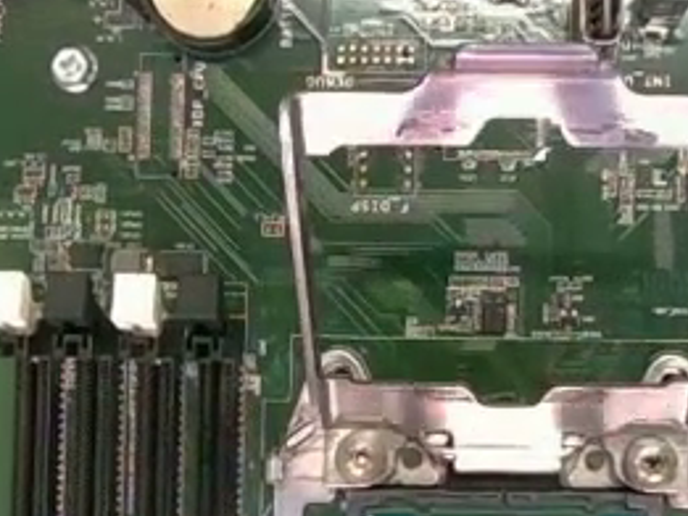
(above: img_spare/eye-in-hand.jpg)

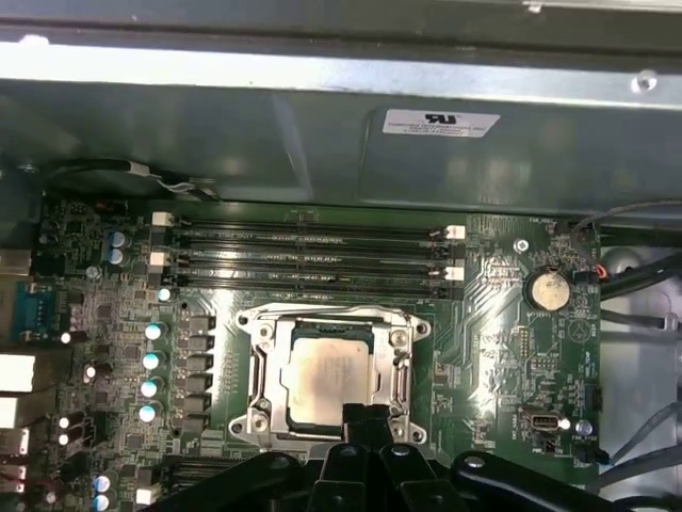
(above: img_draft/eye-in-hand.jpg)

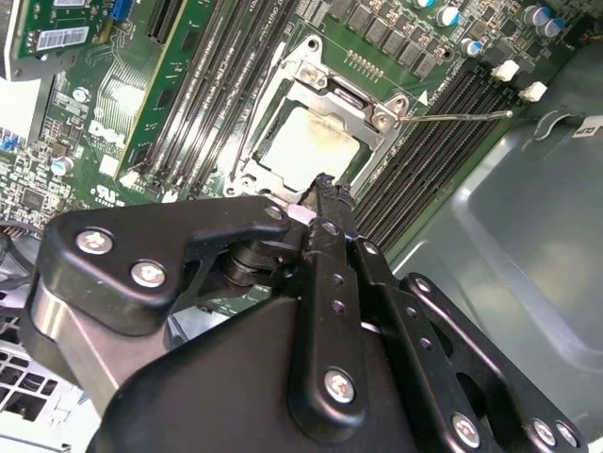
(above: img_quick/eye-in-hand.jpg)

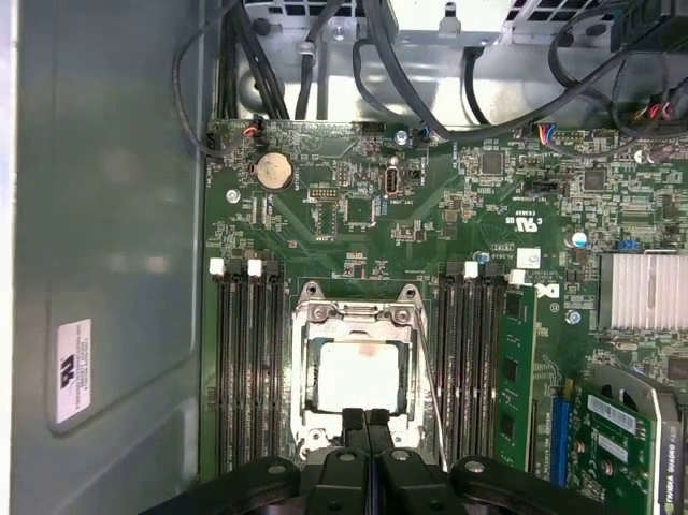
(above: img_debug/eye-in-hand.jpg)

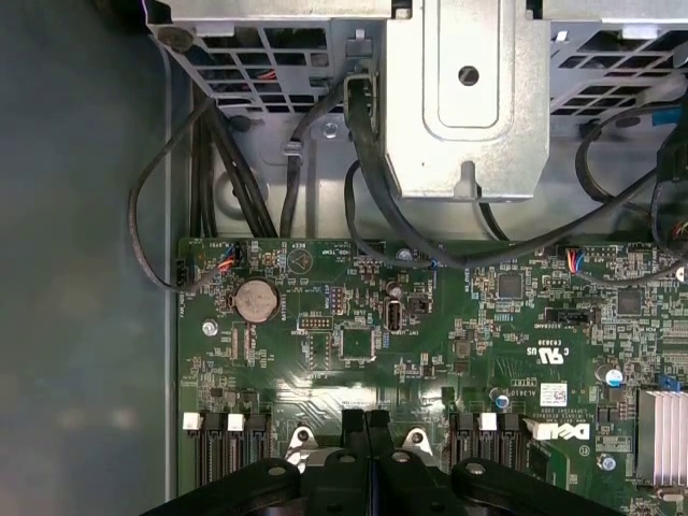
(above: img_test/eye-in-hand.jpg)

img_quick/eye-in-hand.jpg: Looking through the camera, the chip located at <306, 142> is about 204 mm away.
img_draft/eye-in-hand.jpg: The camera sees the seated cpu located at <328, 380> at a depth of 213 mm.
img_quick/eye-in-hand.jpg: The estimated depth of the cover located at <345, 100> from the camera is 195 mm.
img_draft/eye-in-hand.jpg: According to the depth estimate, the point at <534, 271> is 226 mm from the camera.
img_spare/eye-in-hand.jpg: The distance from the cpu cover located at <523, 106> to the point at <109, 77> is 84 mm.
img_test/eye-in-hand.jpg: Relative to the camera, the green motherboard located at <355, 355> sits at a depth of 208 mm.
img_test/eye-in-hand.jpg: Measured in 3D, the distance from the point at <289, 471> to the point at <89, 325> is 86 mm.
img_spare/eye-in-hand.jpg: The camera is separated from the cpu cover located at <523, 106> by 128 mm.
